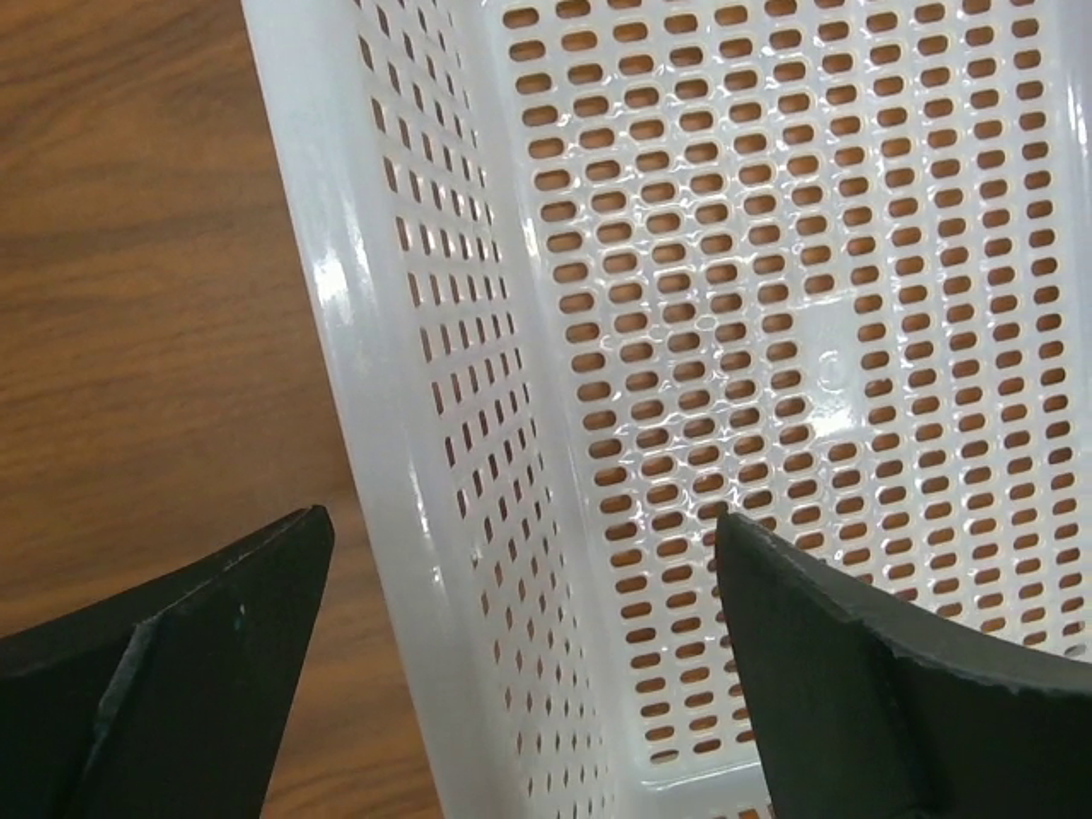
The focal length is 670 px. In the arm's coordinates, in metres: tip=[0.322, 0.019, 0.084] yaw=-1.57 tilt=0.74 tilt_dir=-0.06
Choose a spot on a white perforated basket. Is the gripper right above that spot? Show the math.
White perforated basket: pixel (657, 263)
Going straight down, the gripper lands at: (516, 467)
Error right in the image ~ 0.044 m
Error up in the image ~ 0.065 m
Image right, in the arm's axes = (cos(yaw), sin(yaw)) = (cos(-1.57), sin(-1.57)) = (0.001, -1.000)
Image up, in the arm's axes = (-sin(yaw), cos(yaw)) = (1.000, 0.001)
Move = error right * image right + error up * image up = 0.044 * (0.001, -1.000) + 0.065 * (1.000, 0.001) = (0.065, -0.044) m
New position = tip + move = (0.322, 0.019) + (0.065, -0.044) = (0.387, -0.025) m
Distance to move = sqrt(0.065**2 + (-0.044)**2) = 0.078 m
Lined up (within 0.02 m)? 0.078 >= 0.02, so no
